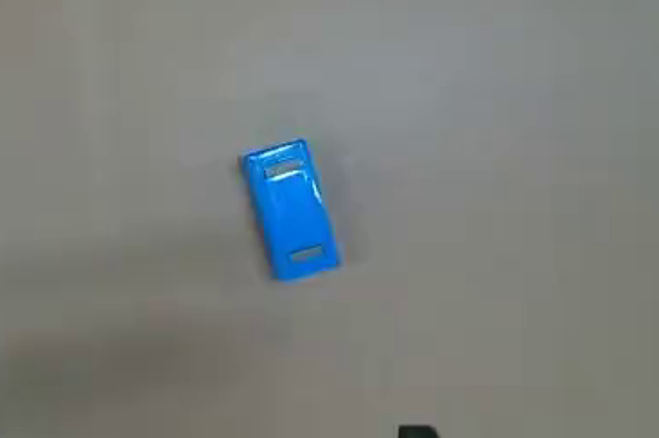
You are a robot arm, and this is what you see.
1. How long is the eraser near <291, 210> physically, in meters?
0.110
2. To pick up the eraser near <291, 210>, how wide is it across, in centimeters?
5.6
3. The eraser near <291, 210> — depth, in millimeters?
560
